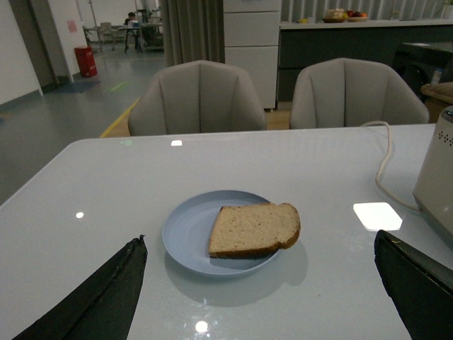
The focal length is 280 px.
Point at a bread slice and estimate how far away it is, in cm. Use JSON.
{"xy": [248, 231], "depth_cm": 42.9}
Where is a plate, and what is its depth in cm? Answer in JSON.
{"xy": [187, 227], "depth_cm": 47.8}
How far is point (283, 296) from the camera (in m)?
0.369
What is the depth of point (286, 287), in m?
0.382
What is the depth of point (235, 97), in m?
0.977
